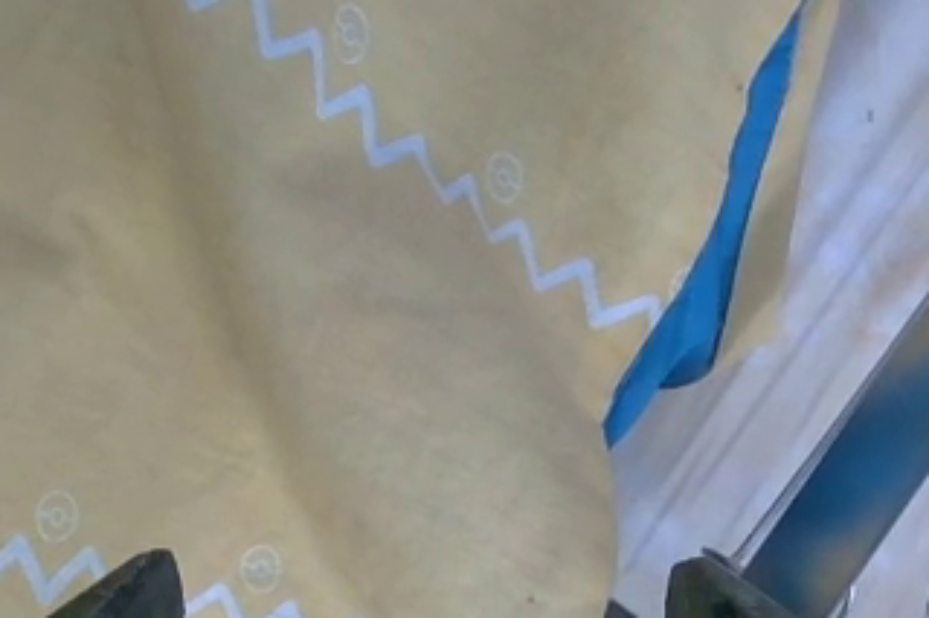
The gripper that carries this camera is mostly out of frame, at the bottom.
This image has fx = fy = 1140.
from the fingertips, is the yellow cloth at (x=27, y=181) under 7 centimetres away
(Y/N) N
